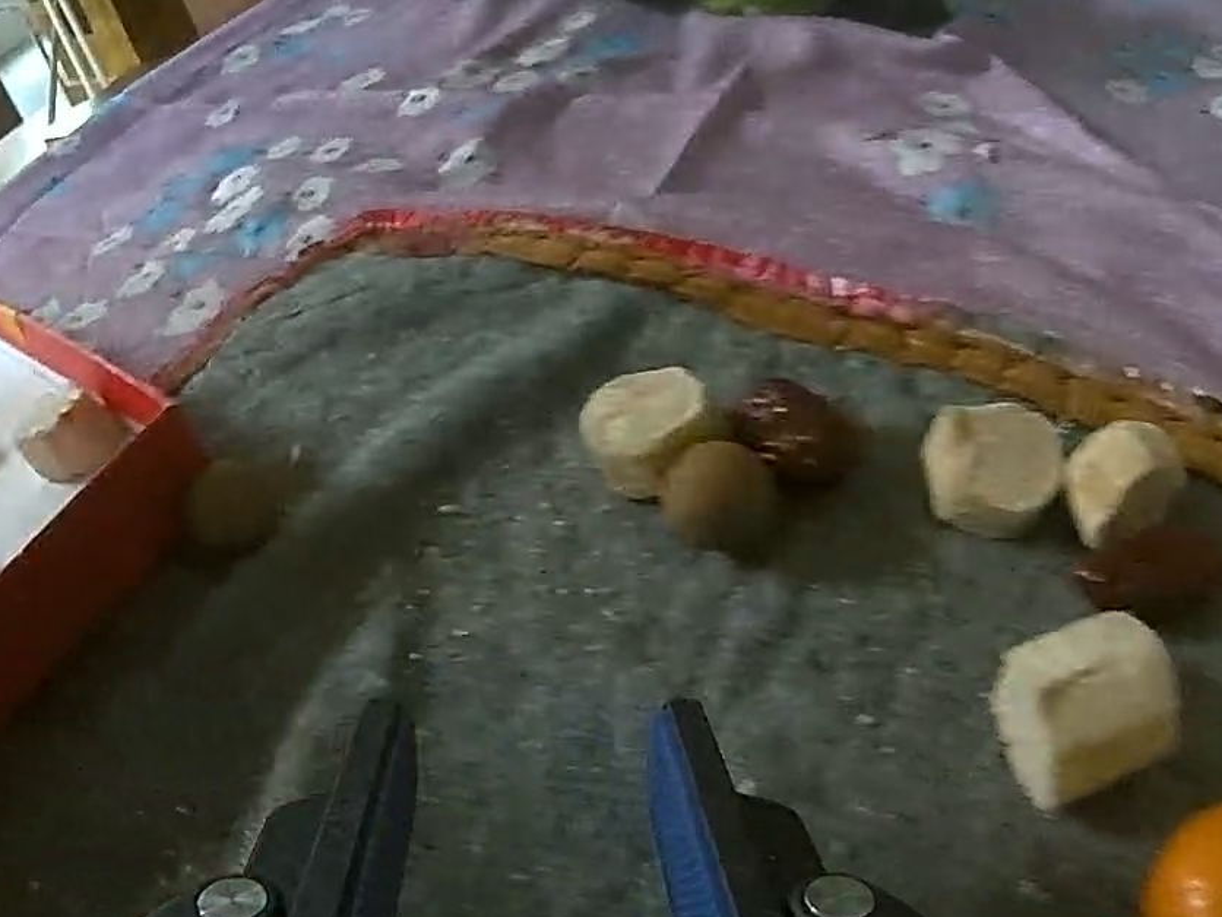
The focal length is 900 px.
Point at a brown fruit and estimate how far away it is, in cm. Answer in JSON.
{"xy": [715, 487], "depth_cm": 16.5}
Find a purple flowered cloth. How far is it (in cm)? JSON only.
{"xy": [1097, 158], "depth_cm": 21.2}
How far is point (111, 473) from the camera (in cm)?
19.0
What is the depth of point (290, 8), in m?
0.501
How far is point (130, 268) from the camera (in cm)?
33.1
